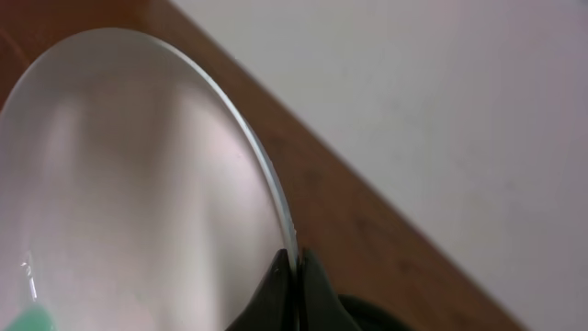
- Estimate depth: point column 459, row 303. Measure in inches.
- 17.9 inches
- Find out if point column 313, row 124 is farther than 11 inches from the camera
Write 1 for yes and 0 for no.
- 1
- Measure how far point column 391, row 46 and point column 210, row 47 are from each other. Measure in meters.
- 0.384 meters
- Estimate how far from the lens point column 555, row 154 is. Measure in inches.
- 15.3 inches
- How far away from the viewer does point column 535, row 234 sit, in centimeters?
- 43.1 centimeters
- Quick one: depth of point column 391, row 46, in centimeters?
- 45.4 centimeters
